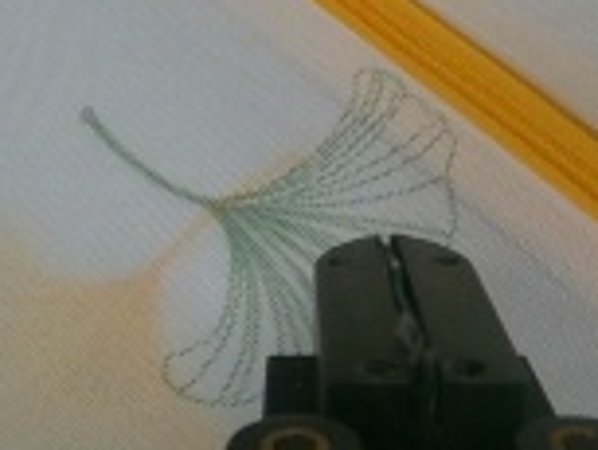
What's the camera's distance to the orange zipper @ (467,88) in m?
I'd estimate 0.126 metres.
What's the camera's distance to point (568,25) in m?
I'd estimate 0.126 metres.
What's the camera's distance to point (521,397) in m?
I'd estimate 0.072 metres.
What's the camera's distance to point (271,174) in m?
I'd estimate 0.127 metres.
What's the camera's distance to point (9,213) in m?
I'd estimate 0.136 metres.
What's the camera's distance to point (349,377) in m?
I'd estimate 0.074 metres.
